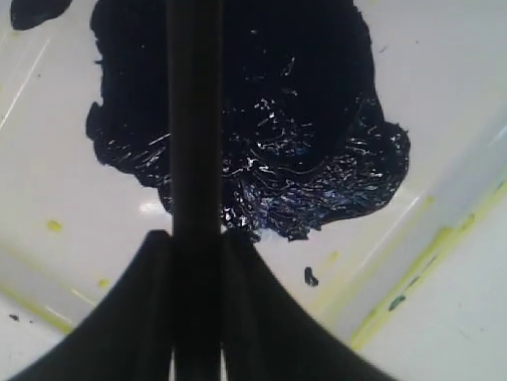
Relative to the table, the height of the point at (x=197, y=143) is 10.1 cm.
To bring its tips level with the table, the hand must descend 8.8 cm.
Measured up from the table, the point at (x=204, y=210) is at 10.1 cm.
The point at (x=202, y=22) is 10.4 cm above the table.
